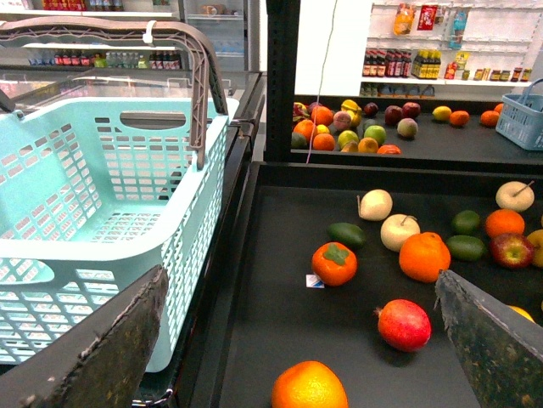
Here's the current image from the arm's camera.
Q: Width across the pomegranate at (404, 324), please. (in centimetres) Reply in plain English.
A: For the pomegranate at (404, 324), the width is 8.0 cm.
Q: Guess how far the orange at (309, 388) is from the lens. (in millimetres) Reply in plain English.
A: Measured from the camera, the orange at (309, 388) is 427 mm away.
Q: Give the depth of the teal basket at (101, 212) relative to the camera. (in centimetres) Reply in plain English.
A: Along the camera's viewing axis, the teal basket at (101, 212) is 57.1 cm out.
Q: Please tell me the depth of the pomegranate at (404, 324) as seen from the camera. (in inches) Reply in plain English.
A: The range from the camera to the pomegranate at (404, 324) is 20.5 in.
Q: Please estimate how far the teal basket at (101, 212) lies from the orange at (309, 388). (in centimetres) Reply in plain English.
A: A string stretched from the teal basket at (101, 212) to the orange at (309, 388) would measure 42.6 cm.
